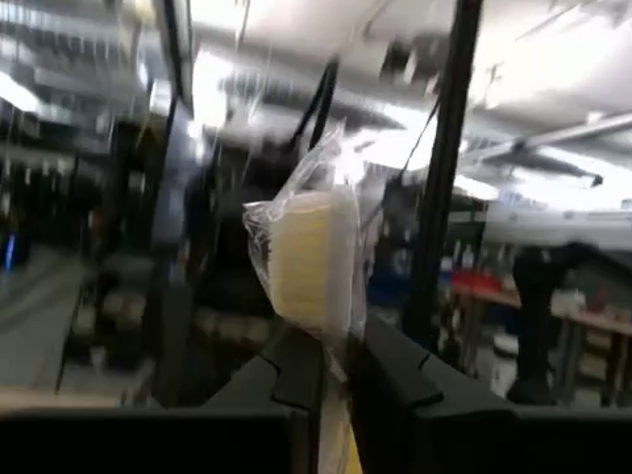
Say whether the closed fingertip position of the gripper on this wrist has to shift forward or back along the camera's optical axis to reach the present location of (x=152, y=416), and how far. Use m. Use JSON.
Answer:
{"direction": "back", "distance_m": 0.075}

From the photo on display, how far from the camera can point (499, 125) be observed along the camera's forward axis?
15.486 feet

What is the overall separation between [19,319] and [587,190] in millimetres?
6114

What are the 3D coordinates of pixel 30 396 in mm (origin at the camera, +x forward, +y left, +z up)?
(695, 493, -277)

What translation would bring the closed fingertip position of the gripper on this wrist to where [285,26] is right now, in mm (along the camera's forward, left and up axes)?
(3461, 267, 1782)

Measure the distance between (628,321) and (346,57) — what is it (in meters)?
3.044

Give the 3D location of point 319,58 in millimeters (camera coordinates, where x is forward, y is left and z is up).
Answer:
(4039, -24, 1682)

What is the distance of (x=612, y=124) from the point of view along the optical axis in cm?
419.7

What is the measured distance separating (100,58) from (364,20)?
2.662 m

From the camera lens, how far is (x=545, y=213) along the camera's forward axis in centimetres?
504.6

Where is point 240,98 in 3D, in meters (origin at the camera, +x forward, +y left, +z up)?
(4.156, 0.749, 1.364)

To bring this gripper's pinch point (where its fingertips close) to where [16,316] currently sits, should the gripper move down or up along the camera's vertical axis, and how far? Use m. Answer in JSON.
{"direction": "down", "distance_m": 0.741}

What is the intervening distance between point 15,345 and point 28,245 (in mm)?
1842

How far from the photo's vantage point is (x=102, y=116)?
4747mm

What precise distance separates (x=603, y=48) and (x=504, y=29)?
0.745 metres

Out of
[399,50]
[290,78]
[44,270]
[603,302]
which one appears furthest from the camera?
[44,270]

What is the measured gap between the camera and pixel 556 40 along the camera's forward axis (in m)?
3.359

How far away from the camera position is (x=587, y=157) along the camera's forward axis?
5.001 meters

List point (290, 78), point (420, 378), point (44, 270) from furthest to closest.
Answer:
1. point (44, 270)
2. point (290, 78)
3. point (420, 378)

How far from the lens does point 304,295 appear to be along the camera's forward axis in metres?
0.091

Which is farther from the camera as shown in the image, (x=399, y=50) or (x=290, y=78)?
(x=290, y=78)

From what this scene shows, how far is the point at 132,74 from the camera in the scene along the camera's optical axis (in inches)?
171.19

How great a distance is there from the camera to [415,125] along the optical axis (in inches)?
173.58

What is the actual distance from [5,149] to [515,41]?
201.33 inches

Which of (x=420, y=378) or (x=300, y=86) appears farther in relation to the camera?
(x=300, y=86)

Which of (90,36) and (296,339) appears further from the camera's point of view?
(90,36)

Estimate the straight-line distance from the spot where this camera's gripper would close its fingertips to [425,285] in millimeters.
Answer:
627
